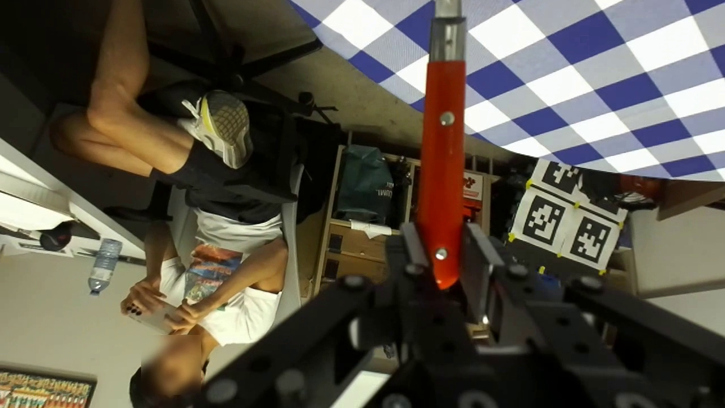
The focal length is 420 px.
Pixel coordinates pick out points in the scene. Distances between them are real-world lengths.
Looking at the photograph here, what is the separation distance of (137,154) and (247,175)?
284 mm

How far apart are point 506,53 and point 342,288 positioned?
314 mm

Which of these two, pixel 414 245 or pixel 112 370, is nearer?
pixel 414 245

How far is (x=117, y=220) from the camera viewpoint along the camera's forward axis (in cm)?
146.7

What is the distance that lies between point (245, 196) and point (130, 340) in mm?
1217

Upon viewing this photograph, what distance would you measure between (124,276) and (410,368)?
228.1 centimetres

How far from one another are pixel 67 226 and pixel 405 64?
5.031ft

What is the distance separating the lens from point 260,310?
4.199 ft

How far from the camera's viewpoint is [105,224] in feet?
4.352

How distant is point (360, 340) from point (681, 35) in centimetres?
35.1

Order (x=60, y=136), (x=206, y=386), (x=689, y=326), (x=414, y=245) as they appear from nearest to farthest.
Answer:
(x=206, y=386) < (x=689, y=326) < (x=414, y=245) < (x=60, y=136)

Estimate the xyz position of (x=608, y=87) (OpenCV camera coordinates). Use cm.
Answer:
(22.5, -10.6, 37.9)

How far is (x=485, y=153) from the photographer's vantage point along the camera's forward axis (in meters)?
1.759

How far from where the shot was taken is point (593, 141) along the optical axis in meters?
0.462

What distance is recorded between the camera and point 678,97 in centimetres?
37.7

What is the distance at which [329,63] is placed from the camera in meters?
1.521

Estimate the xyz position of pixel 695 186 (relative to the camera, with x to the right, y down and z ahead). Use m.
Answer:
(1.053, -0.057, 1.312)

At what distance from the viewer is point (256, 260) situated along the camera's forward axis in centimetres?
126.9

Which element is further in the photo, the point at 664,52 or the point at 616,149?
the point at 616,149

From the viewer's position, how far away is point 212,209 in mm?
1317

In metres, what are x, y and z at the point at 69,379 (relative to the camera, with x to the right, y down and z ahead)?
(-1.329, 0.799, 1.891)

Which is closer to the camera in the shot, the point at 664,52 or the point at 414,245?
the point at 414,245

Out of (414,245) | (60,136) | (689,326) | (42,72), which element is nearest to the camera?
(689,326)
